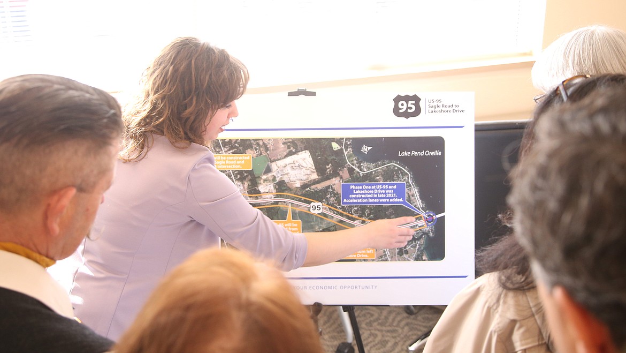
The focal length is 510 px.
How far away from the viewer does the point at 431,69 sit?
2.90 m

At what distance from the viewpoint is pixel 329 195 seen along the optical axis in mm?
2049

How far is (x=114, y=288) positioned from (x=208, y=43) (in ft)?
2.61

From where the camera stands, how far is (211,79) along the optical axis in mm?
1553

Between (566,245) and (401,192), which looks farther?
(401,192)

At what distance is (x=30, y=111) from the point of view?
83 centimetres

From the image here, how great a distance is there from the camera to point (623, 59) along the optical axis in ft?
4.41

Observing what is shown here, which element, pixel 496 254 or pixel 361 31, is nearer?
pixel 496 254

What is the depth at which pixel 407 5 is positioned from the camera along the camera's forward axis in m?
3.05

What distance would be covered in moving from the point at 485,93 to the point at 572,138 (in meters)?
2.51

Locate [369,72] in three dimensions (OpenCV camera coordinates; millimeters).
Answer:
(339, -621, 3018)

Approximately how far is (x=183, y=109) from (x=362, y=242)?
80 cm

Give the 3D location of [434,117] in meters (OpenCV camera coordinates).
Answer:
(0.49, -0.24, 2.04)

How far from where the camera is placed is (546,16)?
8.88 feet

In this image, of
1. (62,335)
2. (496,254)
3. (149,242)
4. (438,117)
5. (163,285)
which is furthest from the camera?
(438,117)

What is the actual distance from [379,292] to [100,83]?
2.25m

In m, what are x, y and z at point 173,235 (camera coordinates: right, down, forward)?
(-0.42, 0.18, 1.53)

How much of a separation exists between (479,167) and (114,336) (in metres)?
1.53

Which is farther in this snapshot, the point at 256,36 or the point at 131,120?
the point at 256,36

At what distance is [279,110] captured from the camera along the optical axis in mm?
2049

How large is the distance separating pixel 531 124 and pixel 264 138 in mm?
1107

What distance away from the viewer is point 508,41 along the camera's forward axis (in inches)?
119

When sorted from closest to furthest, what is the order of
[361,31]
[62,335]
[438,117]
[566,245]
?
[566,245], [62,335], [438,117], [361,31]
